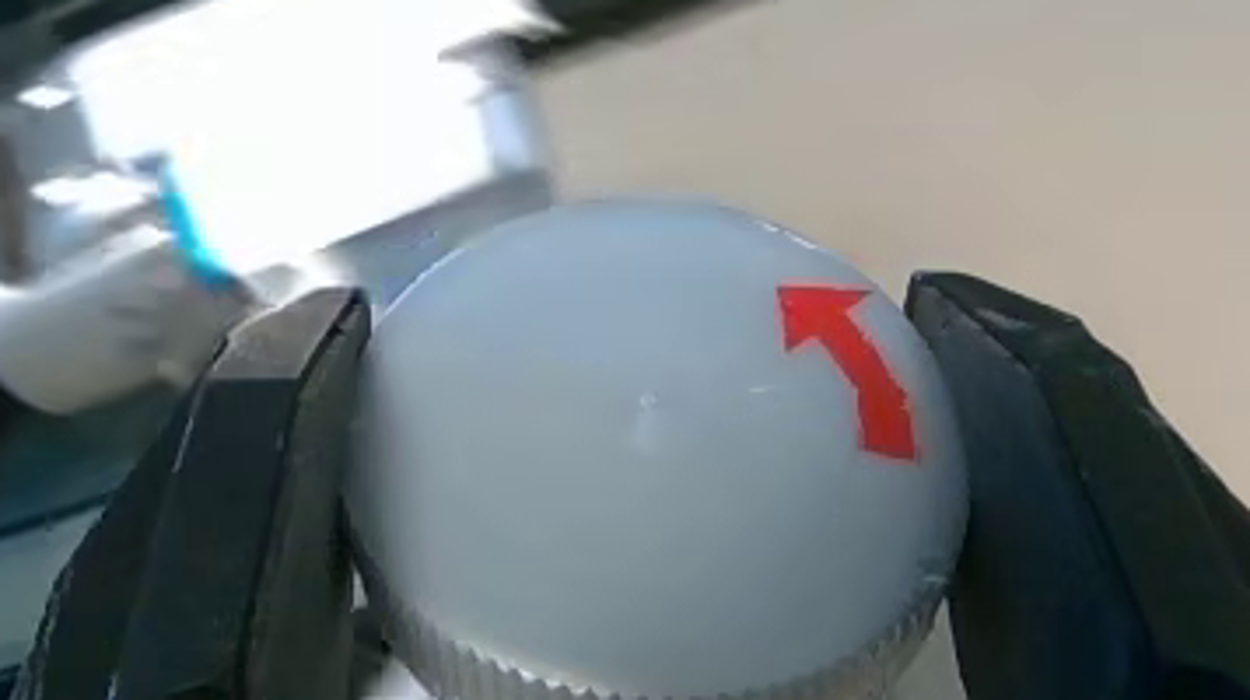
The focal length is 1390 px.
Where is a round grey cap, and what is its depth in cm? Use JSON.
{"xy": [635, 439], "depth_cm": 10.6}
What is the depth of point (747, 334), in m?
0.112
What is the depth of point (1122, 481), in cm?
8.9
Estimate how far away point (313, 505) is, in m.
0.098
